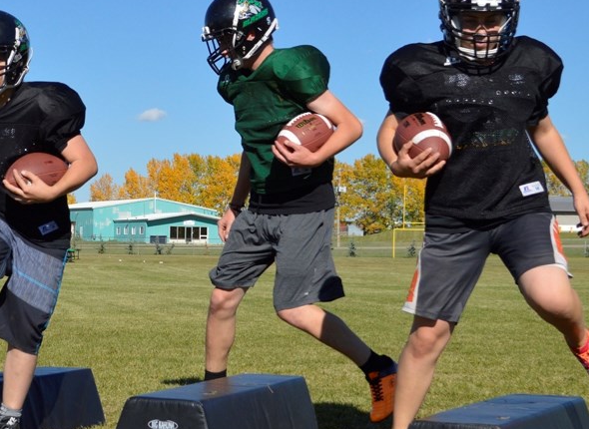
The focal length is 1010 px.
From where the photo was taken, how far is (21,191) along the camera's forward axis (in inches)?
193

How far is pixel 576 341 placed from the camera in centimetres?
481

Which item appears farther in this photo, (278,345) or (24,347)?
(278,345)

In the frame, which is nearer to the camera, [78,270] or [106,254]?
[78,270]

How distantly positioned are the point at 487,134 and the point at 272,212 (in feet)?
4.98

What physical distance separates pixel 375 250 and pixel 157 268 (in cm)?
2778

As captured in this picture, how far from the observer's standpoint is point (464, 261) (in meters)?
4.63

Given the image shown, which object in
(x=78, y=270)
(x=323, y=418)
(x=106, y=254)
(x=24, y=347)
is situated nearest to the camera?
(x=24, y=347)

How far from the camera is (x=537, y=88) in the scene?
469 centimetres

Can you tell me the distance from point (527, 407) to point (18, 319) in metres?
2.55

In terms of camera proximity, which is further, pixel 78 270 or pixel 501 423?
pixel 78 270

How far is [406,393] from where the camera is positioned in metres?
4.68

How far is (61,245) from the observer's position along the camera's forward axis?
5313 millimetres

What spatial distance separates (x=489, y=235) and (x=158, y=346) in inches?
243

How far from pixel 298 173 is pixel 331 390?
225 cm

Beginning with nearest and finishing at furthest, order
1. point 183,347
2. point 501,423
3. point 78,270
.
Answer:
point 501,423, point 183,347, point 78,270

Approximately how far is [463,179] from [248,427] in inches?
60.8

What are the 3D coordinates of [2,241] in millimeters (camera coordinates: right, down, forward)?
(-1492, 140, 5104)

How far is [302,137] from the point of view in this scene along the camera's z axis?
524 cm

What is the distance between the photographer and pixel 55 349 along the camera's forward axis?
33.0 ft

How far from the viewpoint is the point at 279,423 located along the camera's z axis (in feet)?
16.7

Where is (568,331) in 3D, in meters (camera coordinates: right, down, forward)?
(1.27, 0.54, 4.71)

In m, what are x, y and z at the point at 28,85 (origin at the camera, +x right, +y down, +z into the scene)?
(-1.40, -0.68, 5.29)
